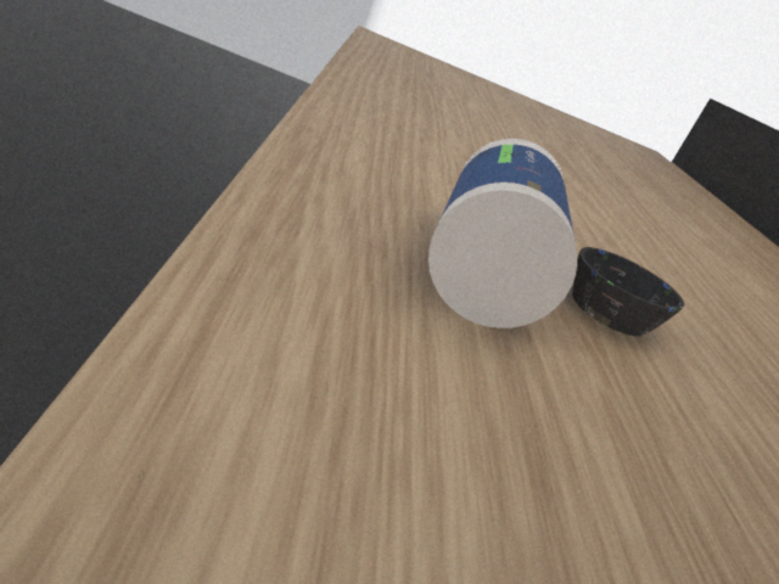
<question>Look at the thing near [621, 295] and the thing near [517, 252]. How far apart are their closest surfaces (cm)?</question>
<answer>1.8</answer>
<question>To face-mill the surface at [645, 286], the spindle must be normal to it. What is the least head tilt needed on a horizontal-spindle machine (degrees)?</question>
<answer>17</answer>
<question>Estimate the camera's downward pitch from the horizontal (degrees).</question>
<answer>26</answer>
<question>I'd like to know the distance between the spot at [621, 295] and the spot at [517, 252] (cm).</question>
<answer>9.9</answer>
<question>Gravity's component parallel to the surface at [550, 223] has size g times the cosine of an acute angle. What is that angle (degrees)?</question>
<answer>0</answer>
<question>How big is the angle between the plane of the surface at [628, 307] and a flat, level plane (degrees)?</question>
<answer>73</answer>
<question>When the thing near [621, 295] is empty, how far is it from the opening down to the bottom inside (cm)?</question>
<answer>2.2</answer>
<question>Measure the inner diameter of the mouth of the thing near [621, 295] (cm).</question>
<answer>6.4</answer>
